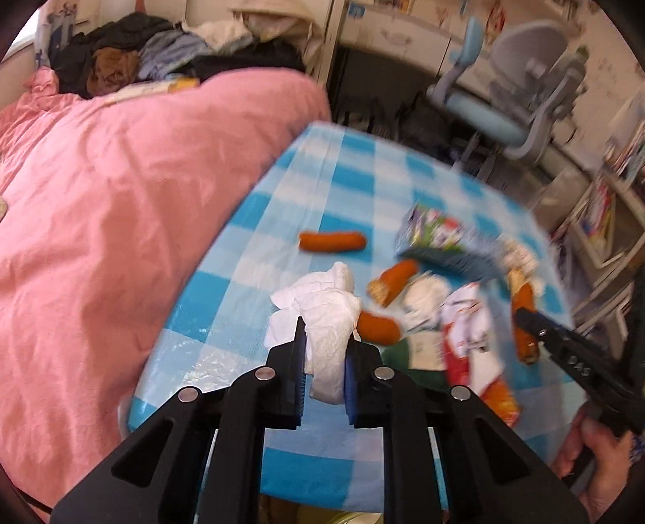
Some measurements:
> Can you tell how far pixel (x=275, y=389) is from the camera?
7.2 cm
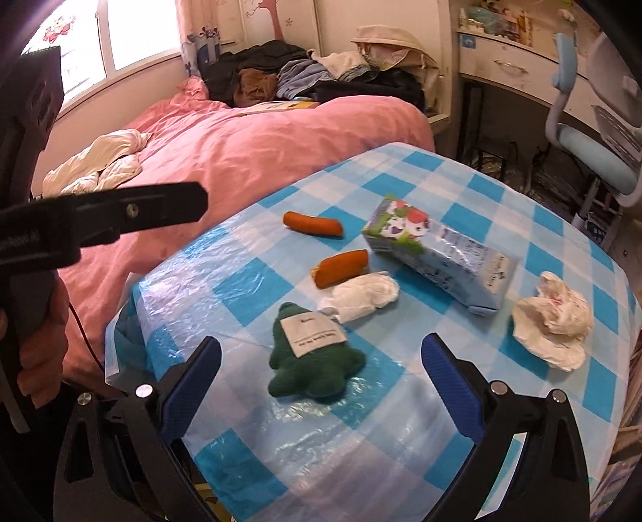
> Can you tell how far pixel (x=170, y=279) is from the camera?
22.5 cm
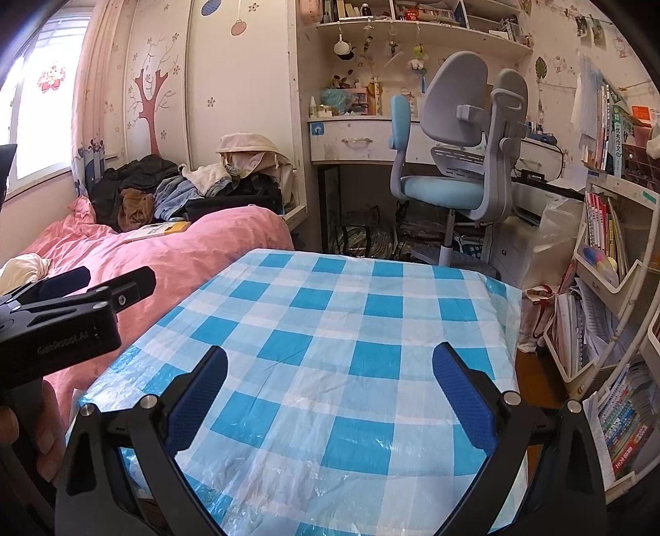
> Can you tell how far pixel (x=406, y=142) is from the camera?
64.7 cm
